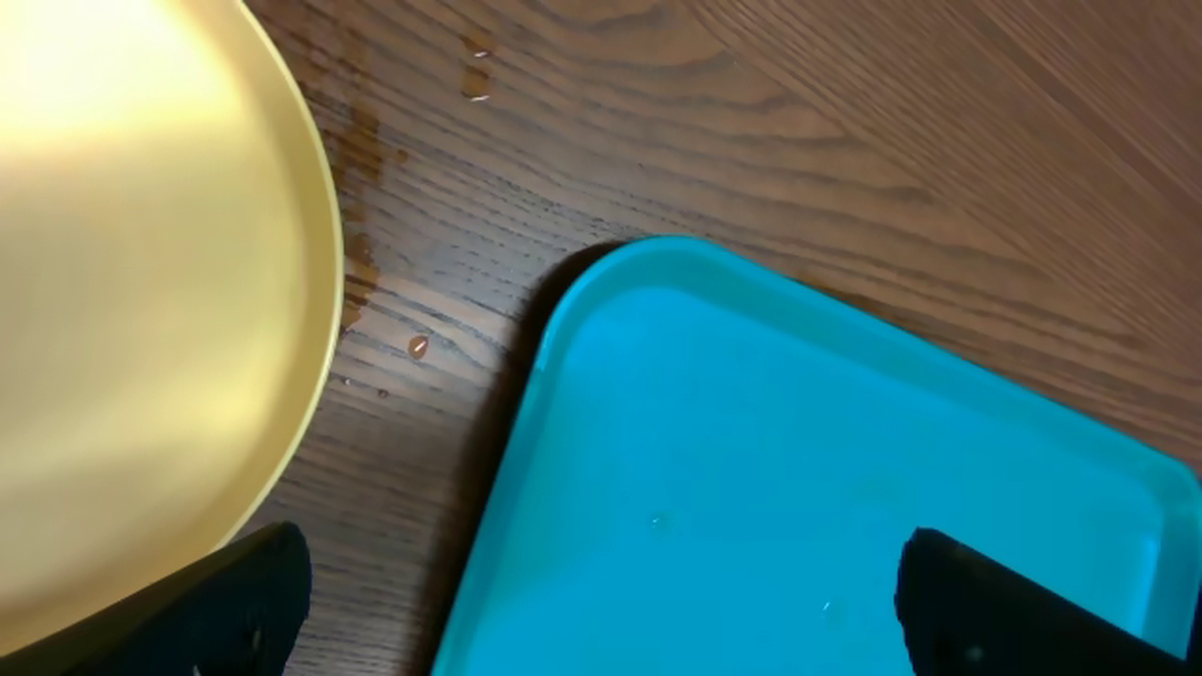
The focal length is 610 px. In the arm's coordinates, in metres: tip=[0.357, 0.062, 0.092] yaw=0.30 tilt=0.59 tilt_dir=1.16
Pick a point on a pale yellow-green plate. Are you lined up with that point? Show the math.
Pale yellow-green plate: pixel (173, 241)
Spot straight below the gripper: (467, 441)
Offset right in the picture: about -0.077 m
Offset up in the picture: about 0.057 m
Picture right, in the arm's axes = (cos(yaw), sin(yaw)) = (cos(0.30), sin(0.30)) = (0.955, 0.296)
Picture up, in the arm's axes = (-sin(yaw), cos(yaw)) = (-0.296, 0.955)
Move = offset right * picture right + offset up * picture up = -0.077 * (0.955, 0.296) + 0.057 * (-0.296, 0.955) = (-0.090, 0.032) m
Target = tip + move = (0.357, 0.062) + (-0.090, 0.032) = (0.267, 0.094) m
Distance to move = sqrt((-0.090)^2 + 0.032^2) = 0.096 m
Lined up (within 0.02 m)? 0.096 >= 0.02, so no
